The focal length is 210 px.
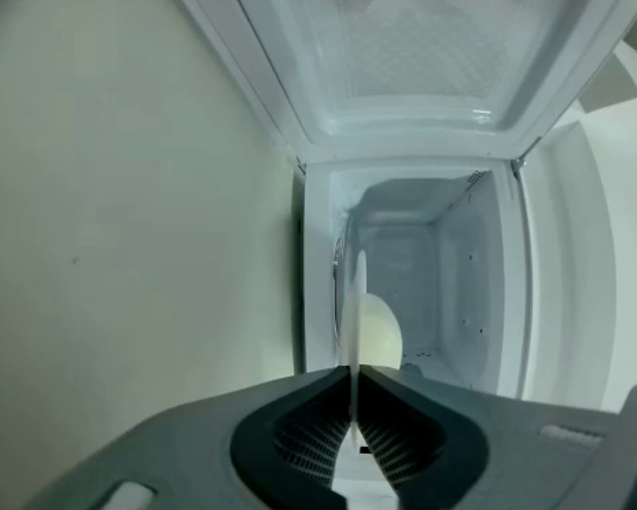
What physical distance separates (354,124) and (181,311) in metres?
0.183

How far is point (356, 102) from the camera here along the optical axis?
142 mm

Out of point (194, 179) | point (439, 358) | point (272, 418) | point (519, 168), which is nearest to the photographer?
point (272, 418)

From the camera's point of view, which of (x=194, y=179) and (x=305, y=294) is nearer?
(x=194, y=179)

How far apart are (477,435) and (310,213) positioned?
213 millimetres

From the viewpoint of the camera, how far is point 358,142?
179mm

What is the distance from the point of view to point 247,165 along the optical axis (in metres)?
0.155

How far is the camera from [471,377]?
8.15 inches

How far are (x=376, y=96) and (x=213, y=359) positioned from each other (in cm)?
21.6

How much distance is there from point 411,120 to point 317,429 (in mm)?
217

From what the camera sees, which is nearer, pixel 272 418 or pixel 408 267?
pixel 272 418

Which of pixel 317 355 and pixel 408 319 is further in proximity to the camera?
pixel 408 319

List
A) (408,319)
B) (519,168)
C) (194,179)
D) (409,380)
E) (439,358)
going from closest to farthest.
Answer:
(409,380), (194,179), (519,168), (439,358), (408,319)

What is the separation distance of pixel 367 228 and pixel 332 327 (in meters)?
0.303

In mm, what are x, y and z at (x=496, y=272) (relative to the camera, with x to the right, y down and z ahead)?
(186, 17, 170)

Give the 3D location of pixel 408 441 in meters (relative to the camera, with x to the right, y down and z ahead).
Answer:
(0.032, 0.073, 0.058)

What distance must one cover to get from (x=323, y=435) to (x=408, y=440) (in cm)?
4.0

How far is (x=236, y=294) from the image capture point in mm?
146

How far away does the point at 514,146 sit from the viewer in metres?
0.132

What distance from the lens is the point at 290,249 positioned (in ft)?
0.742

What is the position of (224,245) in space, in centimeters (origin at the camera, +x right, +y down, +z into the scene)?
(-6.3, -0.7, 13.6)

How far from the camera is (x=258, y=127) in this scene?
16.0 cm

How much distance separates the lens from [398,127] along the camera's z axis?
0.508 feet
